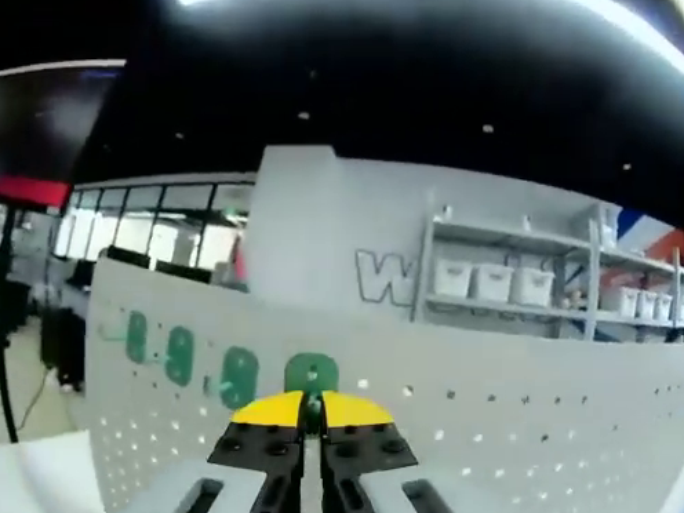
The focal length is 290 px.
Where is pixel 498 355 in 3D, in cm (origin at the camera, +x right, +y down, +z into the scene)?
(9.1, 5.6, 14.5)

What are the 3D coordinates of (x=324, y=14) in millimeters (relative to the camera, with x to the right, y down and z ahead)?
(-58, -1494, 1345)

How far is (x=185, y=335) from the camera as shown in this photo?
0.589ft

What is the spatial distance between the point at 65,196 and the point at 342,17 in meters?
1.780

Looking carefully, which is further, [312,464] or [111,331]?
[111,331]

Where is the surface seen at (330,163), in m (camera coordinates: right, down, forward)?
(-0.104, -0.920, 2.791)

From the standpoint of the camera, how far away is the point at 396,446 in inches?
2.67

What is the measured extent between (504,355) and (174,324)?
0.219 meters

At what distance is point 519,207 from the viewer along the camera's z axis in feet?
8.125

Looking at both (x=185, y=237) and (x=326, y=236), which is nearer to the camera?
(x=326, y=236)

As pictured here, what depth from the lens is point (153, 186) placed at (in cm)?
388.7

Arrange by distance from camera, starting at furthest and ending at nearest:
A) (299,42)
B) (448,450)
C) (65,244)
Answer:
(65,244) > (299,42) > (448,450)

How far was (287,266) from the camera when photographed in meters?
2.658

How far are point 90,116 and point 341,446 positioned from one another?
0.626 meters

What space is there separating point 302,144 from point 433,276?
1.845 m

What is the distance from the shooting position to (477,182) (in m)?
2.594

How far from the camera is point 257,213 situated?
279.3 centimetres

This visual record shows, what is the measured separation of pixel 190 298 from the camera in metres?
0.183

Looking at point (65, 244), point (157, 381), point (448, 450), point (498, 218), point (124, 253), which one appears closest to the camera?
point (448, 450)

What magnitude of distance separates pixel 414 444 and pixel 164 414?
18.3 cm

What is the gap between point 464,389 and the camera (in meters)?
0.145

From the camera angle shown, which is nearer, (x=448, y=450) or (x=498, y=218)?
(x=448, y=450)

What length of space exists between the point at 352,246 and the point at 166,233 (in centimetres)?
284.8
